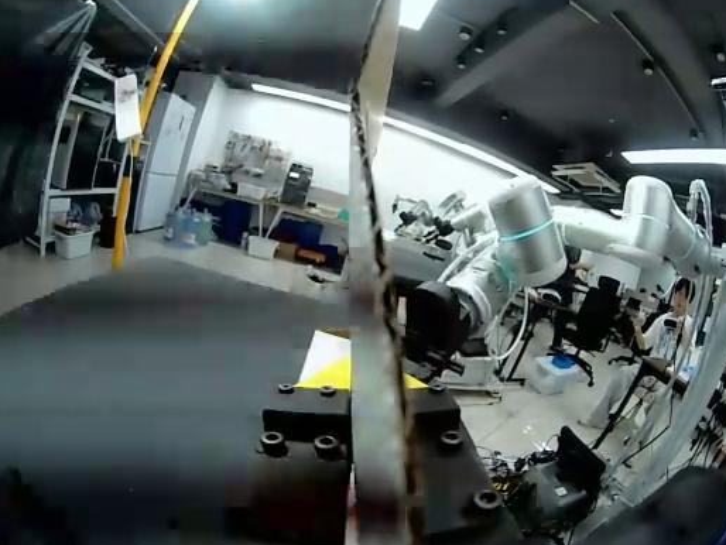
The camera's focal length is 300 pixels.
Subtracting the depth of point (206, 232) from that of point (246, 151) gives 91 centimeters.
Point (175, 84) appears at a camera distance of 348 centimeters.
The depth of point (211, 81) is 358 centimeters.
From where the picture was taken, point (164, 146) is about 310 centimeters away.
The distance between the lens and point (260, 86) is 399 centimeters.
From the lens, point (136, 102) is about 67 centimeters away.
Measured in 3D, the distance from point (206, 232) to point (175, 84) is 278 centimeters.
